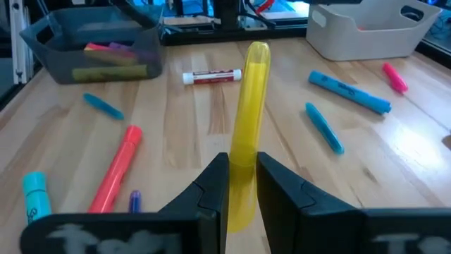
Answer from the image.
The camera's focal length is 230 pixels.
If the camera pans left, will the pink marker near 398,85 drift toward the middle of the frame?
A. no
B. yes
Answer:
A. no
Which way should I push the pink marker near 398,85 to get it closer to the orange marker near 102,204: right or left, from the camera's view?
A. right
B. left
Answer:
B. left
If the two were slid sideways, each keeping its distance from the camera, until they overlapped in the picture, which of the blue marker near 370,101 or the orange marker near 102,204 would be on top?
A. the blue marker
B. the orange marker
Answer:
B. the orange marker
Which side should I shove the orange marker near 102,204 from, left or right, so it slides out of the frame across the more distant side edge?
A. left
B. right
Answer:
A. left
